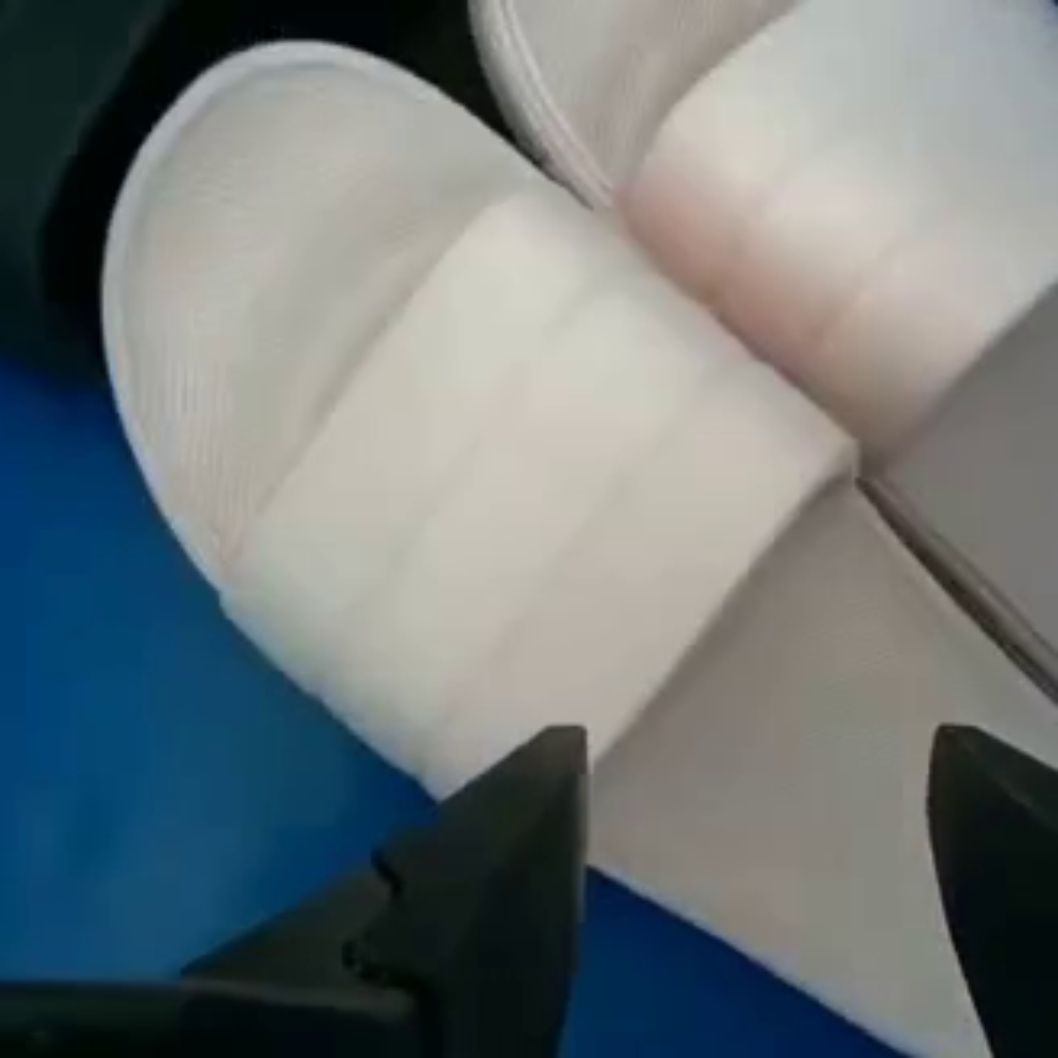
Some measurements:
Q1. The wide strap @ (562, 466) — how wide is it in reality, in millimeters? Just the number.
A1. 97

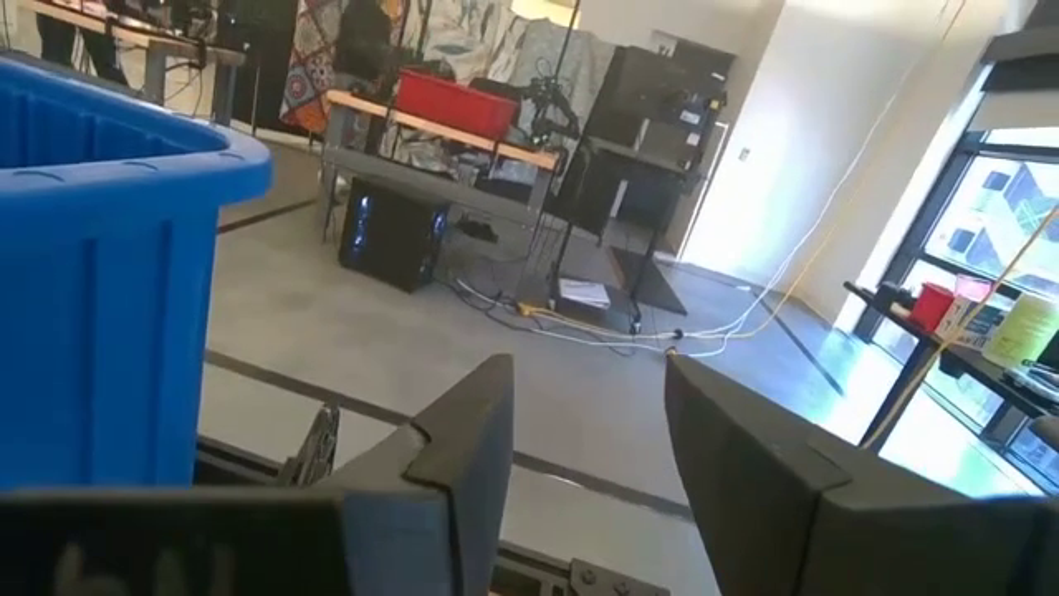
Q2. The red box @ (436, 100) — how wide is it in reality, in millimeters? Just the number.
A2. 205

